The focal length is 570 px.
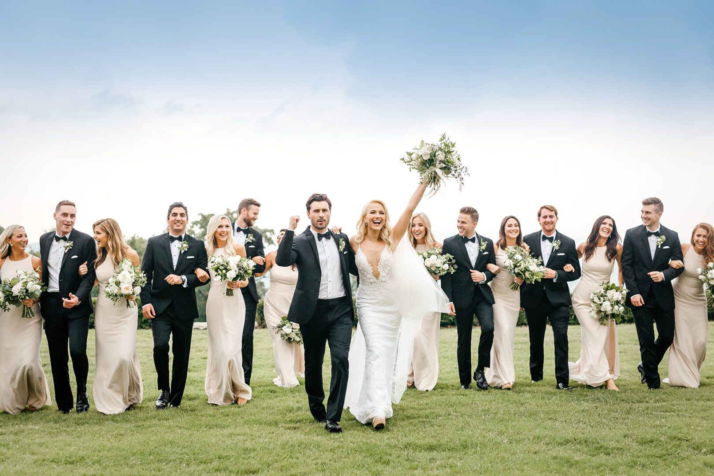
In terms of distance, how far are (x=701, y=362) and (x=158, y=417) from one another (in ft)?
27.9

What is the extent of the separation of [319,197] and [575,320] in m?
18.6

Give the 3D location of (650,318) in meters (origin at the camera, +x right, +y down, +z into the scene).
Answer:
(4.94, 1.35, 9.55)

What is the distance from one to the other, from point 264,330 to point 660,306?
14.9 metres

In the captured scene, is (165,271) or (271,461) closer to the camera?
(271,461)

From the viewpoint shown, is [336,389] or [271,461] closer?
[271,461]

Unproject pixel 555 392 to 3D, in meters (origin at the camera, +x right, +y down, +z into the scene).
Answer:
(3.10, 2.42, 8.87)

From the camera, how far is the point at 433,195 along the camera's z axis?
731cm

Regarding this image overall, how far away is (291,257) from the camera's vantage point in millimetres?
6957

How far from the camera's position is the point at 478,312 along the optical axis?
9594 mm

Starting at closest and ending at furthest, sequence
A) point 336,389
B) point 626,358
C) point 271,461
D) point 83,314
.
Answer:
point 271,461, point 336,389, point 83,314, point 626,358

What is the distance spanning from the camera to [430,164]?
727 centimetres

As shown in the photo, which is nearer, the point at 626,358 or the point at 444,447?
the point at 444,447

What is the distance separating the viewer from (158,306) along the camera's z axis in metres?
8.12

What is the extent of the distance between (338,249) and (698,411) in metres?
5.15

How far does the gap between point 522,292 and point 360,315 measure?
3741 mm

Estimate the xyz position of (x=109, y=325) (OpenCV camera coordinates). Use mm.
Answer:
(-3539, 1251, 8117)

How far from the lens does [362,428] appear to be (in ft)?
22.4

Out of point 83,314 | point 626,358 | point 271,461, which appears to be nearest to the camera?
point 271,461

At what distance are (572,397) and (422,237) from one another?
142 inches

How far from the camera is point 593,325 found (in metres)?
9.60

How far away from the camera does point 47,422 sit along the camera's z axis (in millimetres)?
7395

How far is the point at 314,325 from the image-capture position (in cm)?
703
